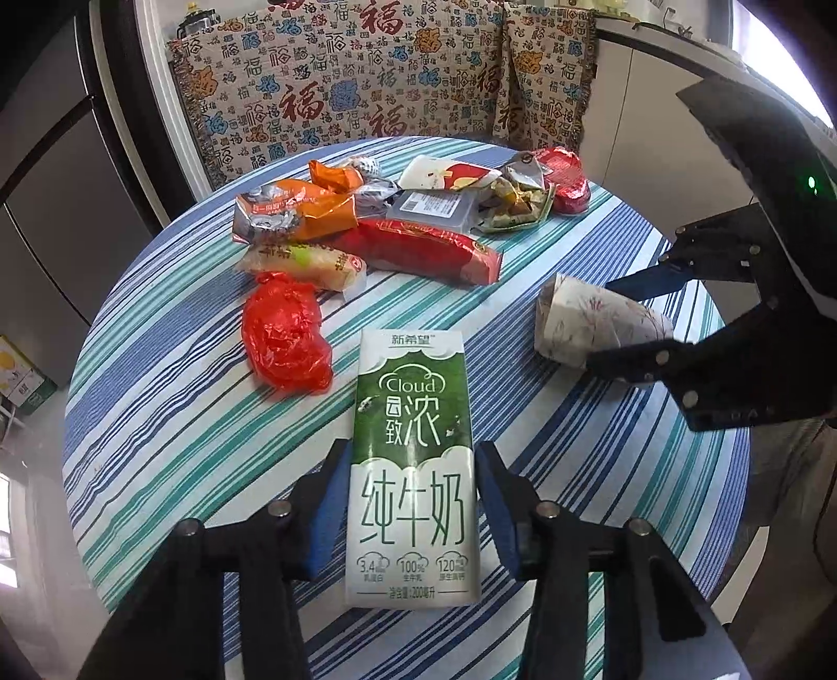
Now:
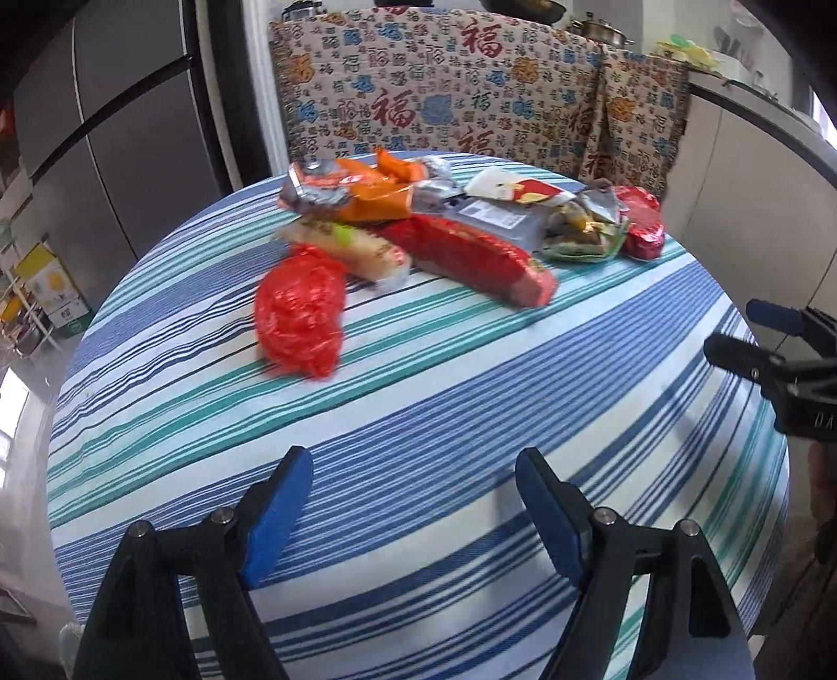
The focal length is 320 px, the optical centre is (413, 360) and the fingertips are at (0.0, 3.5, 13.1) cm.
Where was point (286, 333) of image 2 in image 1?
[285, 361]
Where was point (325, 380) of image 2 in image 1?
[324, 392]
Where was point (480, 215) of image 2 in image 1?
[419, 208]
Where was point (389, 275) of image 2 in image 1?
[352, 282]
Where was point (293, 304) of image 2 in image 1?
[284, 334]
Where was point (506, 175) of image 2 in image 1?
[434, 163]
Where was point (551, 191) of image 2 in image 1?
[479, 173]
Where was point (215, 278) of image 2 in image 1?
[182, 320]
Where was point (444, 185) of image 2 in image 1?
[381, 187]
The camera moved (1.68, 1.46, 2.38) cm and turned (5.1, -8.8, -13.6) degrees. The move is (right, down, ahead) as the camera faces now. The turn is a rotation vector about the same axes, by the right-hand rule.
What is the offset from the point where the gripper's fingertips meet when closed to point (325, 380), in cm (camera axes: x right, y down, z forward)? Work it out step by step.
Match in image 1: (324, 392)
Lens distortion: small
Corrected for the turn = (324, 392) rotated by (-5.1, 8.8, 13.6) degrees = (366, 404)
Shift in x = 366 - 325 = 41 px
Pixels from centre = 366 - 413 = -47 px
Depth = (focal length * move right - pixels from centre * move ahead) / shift = (320 * 1.68 - (-47) * 2.38) / 41 = (537.6 - (-111.86)) / 41 = 649.46 / 41 = 15.8 cm
Right of the camera = (x - centre x) * depth / focal length = (325 - 413) * 15.8 / 320 = -4.3 cm
Down from the camera = (y - centre y) * depth / focal length = (380 - 360) * 15.8 / 320 = 1.0 cm
From the fingertips = (right, down, depth) - fingertips = (-4.3, 1.0, 15.8) - (0.0, 3.5, 13.1) = (-4.3, -2.5, 2.7) cm
Is that point where the fingertips would close? no
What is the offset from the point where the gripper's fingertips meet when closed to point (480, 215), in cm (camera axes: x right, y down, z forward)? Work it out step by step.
Match in image 1: (419, 208)
Lens distortion: small
Corrected for the turn = (419, 208) rotated by (-5.1, 8.8, 13.6) degrees = (499, 250)
Shift in y = 250 - 215 = 35 px
Pixels from centre = 250 - 360 = -110 px
Depth = (focal length * move down - pixels from centre * move ahead) / shift = (320 * 1.46 - (-110) * 2.38) / 35 = (467.2 - (-261.8)) / 35 = 729 / 35 = 20.8 cm
Right of the camera: about 4.8 cm
Down from the camera: about -10.4 cm
From the fingertips = (right, down, depth) - fingertips = (4.8, -10.4, 20.8) - (0.0, 3.5, 13.1) = (4.8, -13.9, 7.7) cm
Is that point where the fingertips would close? no
